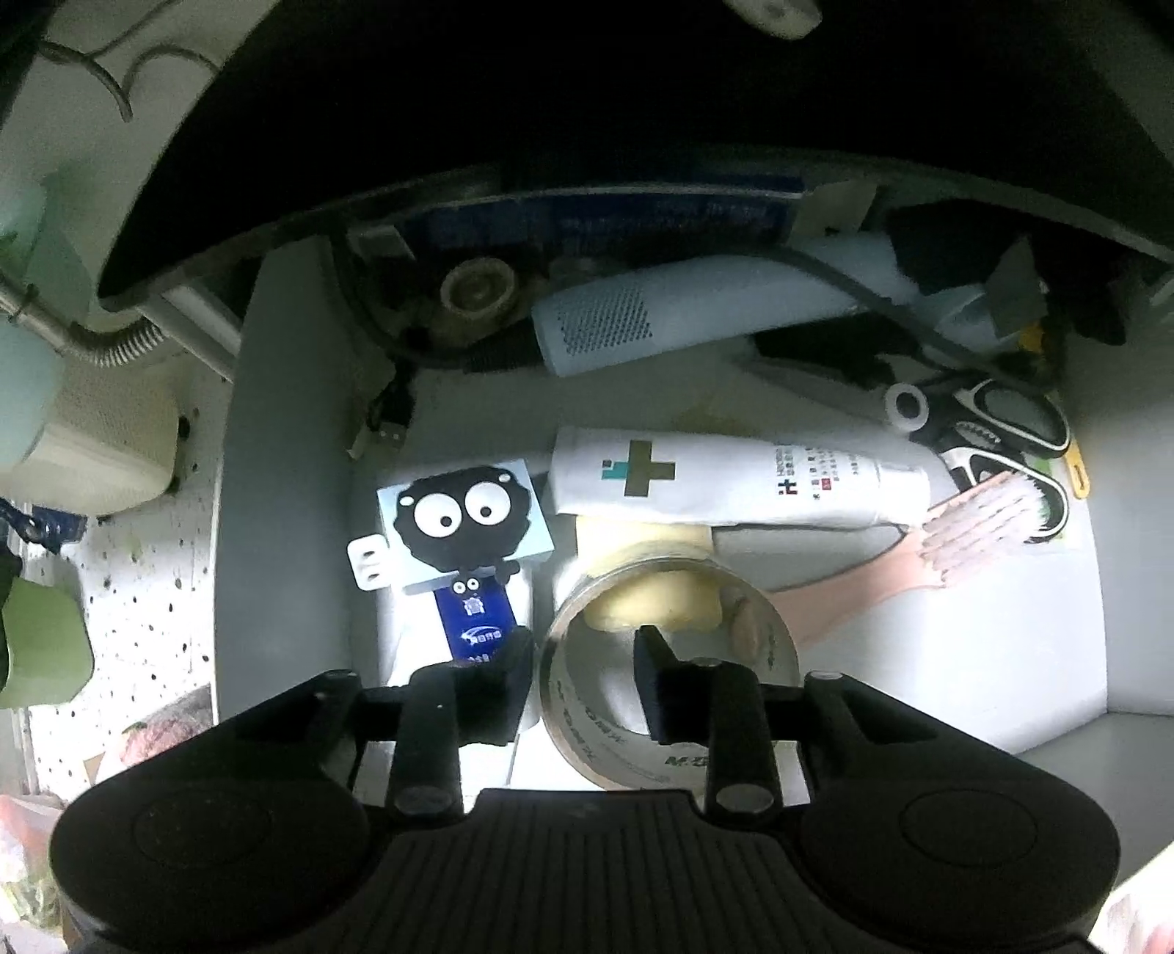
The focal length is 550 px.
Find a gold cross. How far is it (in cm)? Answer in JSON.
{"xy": [638, 470], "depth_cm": 22.3}
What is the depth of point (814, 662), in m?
0.208
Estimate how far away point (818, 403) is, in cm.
23.5
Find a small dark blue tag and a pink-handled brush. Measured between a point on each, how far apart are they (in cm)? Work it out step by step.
Small dark blue tag: pixel (476, 624), depth: about 18.7 cm
Pink-handled brush: pixel (918, 558), depth: about 20.6 cm
Difference across the image: about 18.4 cm
Depth difference = 20.6 - 18.7 = 1.9 cm
Total distance = sqrt(difference across the image^2 + depth difference^2) = sqrt(18.4^2 + 1.9^2) = 18.5 cm
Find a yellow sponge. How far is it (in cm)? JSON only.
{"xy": [661, 595], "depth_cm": 20.2}
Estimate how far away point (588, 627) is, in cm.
21.2
